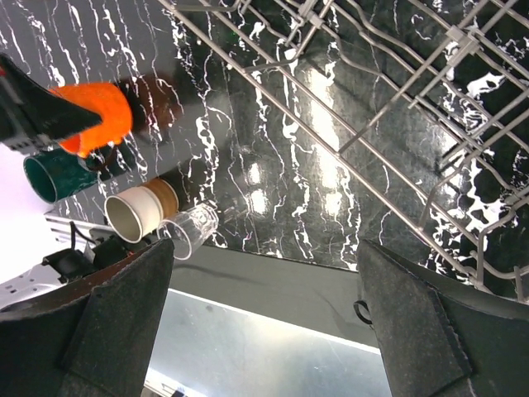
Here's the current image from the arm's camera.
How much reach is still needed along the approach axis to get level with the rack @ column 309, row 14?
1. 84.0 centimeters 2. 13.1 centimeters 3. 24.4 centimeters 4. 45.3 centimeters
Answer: 3
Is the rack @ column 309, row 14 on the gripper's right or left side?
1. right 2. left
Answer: 1
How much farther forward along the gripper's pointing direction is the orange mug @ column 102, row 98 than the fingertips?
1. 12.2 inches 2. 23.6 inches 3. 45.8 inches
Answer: 1
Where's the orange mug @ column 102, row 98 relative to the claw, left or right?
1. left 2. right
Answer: 1
